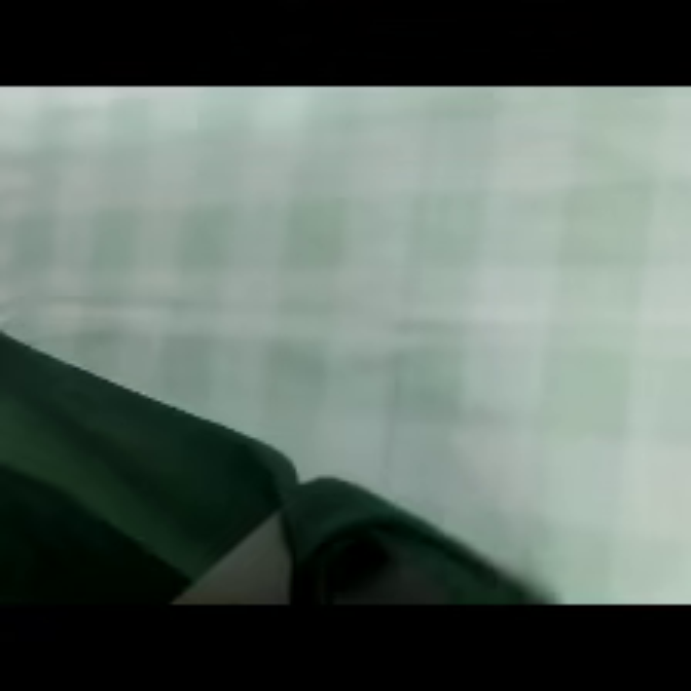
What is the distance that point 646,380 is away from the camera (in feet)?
1.077

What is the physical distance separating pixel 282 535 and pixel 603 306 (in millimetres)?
241

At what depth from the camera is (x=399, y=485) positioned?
37.9 cm

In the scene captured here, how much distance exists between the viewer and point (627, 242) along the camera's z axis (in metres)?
0.340

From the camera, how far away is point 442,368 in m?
0.376

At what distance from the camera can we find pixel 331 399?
40.3 cm

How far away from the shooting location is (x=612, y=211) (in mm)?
346

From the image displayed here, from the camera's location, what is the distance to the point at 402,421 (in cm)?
38.3

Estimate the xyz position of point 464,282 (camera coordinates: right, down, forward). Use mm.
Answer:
(87, -54, 375)

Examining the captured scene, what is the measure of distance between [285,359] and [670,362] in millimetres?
201

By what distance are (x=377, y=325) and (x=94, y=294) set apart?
0.692 feet

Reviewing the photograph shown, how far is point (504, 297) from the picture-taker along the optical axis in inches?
14.34

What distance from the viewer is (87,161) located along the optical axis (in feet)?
1.660

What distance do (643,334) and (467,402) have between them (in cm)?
8.8

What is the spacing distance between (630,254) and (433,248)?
0.323ft

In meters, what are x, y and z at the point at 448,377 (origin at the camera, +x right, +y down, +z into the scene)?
(0.079, -0.003, 0.374)

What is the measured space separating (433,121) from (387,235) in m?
0.069

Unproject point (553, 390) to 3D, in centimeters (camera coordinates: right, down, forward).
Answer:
(12.4, 0.3, 34.7)
